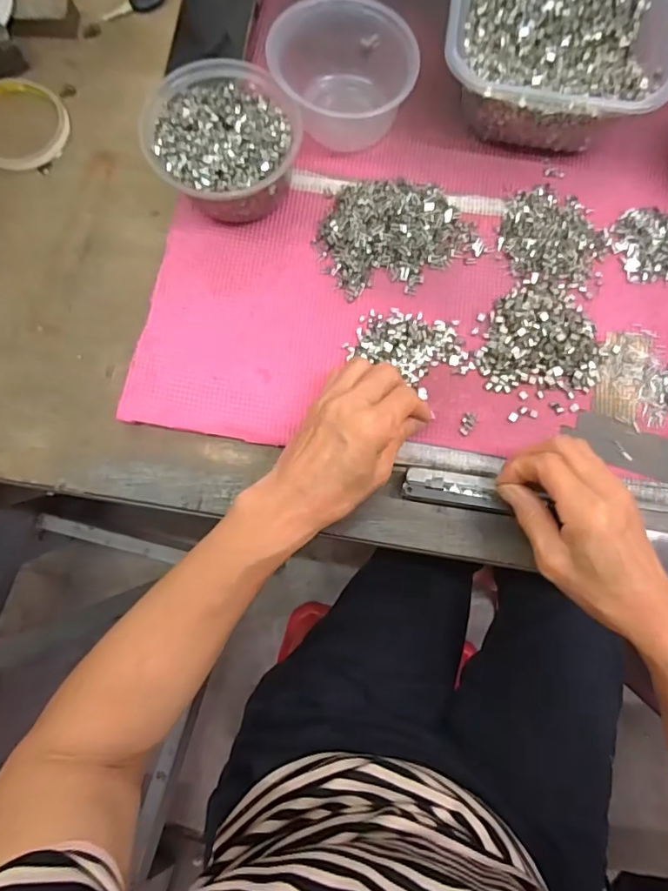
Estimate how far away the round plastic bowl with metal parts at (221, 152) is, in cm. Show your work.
Edge pixels: (223, 58), (223, 223)
Real size ≈ 12.9 cm
Apparent size = 223 − 58 = 165 px
Focal length ≈ 500 px
Depth = focal length × real size / apparent size = 500 × 12.9 / 165 = 39.1 cm
